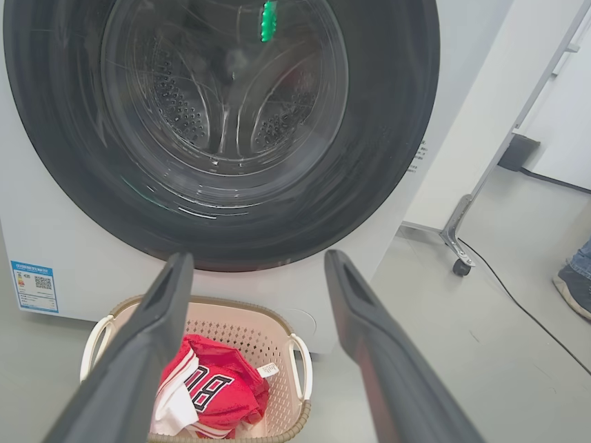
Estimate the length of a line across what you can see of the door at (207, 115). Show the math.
Real size ~ 44.0 cm
Edges: (19, 115), (429, 115)
Size in the image = 429 - 19 = 410 px
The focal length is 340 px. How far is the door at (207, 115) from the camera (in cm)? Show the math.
Distance from the camera = focal length * real size / size in the image = 340 * 44.0 / 410 = 36.5 cm
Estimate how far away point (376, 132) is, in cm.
38.4
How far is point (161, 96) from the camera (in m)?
0.413
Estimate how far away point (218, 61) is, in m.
0.398
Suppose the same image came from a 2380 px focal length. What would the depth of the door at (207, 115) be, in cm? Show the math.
Distance from the camera = focal length * real size / size in the image = 2380 * 44.0 / 410 = 255.4 cm
